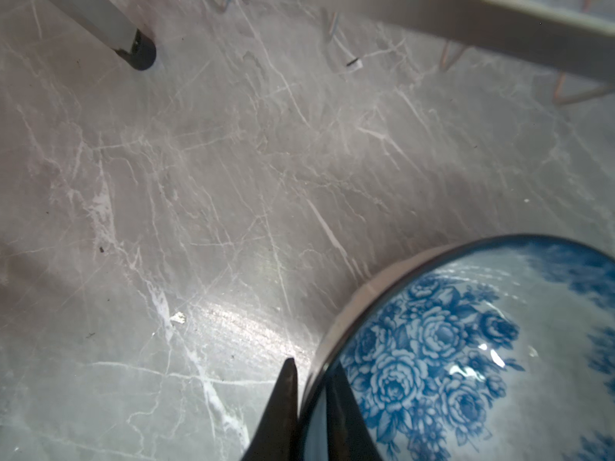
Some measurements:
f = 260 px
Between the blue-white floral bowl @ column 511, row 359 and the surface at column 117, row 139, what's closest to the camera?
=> the blue-white floral bowl @ column 511, row 359
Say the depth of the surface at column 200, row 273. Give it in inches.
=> approximately 5.4in
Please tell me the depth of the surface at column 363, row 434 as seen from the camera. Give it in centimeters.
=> approximately 6.2cm
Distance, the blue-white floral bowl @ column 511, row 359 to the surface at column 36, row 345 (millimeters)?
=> approximately 247mm
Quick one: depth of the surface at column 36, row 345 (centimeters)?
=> approximately 15.1cm
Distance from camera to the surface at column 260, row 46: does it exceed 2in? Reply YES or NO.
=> YES
